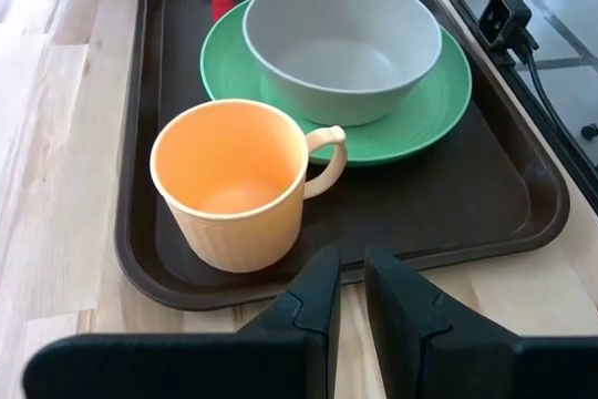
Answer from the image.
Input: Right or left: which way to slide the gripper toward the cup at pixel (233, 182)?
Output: left
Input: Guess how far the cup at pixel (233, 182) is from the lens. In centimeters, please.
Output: 26.0 centimeters
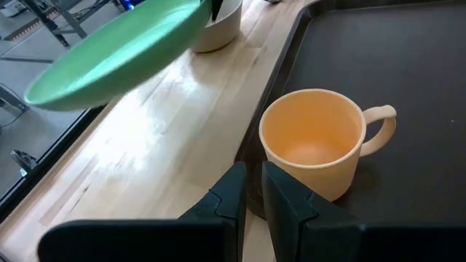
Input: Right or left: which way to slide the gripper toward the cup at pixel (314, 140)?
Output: right
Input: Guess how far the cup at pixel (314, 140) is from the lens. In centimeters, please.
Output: 25.8 centimeters
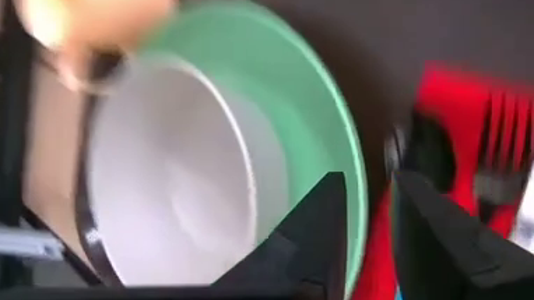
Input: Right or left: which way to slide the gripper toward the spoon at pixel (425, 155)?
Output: right
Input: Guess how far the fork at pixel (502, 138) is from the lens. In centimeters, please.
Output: 22.7 centimeters
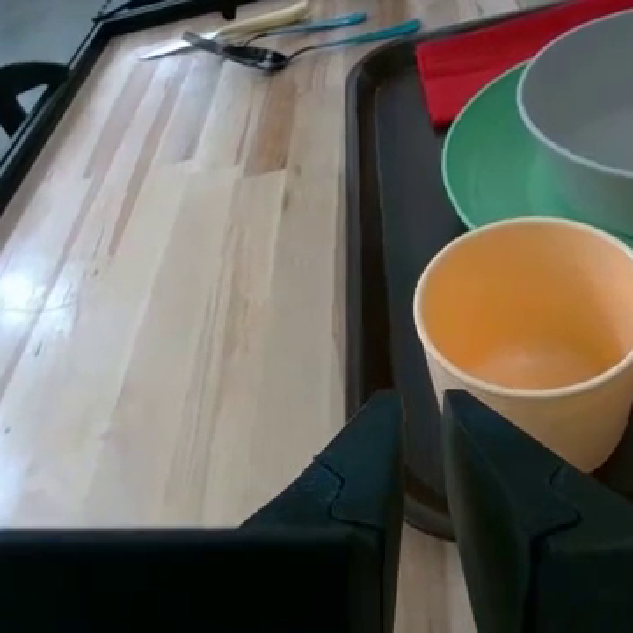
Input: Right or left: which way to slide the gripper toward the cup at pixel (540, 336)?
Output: right
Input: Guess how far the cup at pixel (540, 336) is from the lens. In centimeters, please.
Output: 26.5 centimeters
